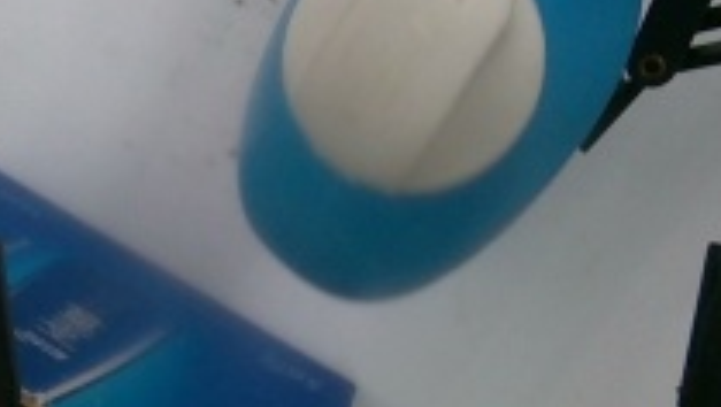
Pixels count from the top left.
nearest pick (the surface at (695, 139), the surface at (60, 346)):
surface at (60, 346)
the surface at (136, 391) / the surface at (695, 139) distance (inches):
10.9
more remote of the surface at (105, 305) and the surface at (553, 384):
surface at (553, 384)
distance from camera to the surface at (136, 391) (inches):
11.0
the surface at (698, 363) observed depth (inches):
3.9
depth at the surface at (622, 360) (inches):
15.3
